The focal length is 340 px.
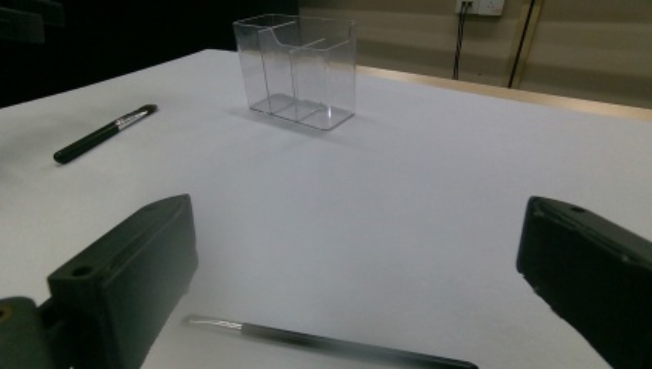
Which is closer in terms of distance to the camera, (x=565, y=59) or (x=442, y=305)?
(x=442, y=305)

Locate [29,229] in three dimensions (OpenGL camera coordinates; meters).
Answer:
(-0.225, -0.035, -0.252)

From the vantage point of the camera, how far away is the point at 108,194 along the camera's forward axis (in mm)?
284

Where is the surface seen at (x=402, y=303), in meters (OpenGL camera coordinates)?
(0.043, -0.067, -0.186)

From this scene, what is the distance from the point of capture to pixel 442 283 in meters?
0.20

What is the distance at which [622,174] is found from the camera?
0.27 meters

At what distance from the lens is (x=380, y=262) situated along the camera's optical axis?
0.689 ft

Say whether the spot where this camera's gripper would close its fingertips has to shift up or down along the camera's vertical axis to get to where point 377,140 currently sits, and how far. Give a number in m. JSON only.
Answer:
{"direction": "up", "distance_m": 0.050}

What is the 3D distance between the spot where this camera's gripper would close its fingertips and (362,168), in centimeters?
18.8

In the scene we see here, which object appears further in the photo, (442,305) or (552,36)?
(552,36)

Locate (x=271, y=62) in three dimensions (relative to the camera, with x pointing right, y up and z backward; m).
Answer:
(-0.057, 0.128, -0.351)

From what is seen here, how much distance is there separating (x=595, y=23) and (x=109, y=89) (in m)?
1.44

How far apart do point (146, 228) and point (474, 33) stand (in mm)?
1539

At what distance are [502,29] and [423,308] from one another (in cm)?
142.4

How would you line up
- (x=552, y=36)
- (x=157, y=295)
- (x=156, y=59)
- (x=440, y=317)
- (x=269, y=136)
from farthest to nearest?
(x=552, y=36)
(x=156, y=59)
(x=269, y=136)
(x=440, y=317)
(x=157, y=295)

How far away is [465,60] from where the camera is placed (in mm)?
1403

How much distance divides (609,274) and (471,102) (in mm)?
377

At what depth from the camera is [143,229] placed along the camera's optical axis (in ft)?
0.23

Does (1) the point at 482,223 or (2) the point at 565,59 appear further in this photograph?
(2) the point at 565,59

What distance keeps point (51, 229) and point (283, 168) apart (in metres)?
0.18

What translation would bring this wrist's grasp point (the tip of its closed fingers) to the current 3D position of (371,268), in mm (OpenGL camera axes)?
(19, -46, -94)

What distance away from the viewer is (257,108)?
407 mm

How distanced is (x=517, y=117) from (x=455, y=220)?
19.6 cm

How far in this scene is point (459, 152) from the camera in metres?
0.31

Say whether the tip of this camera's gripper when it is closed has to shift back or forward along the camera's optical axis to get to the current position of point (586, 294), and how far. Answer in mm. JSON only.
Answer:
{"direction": "back", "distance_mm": 43}

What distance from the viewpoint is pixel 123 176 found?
307 mm

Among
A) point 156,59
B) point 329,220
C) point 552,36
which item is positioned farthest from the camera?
point 552,36
